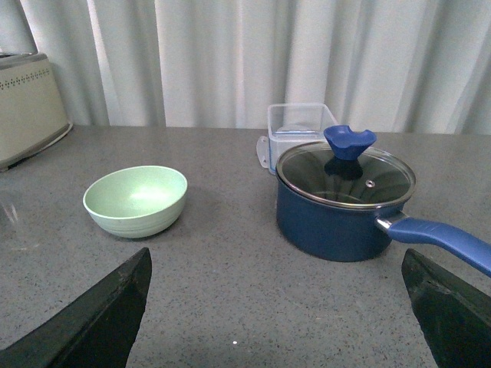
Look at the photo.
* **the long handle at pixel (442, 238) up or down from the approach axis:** Down
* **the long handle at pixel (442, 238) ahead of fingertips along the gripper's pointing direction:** 13 centimeters
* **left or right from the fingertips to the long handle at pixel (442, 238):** Right
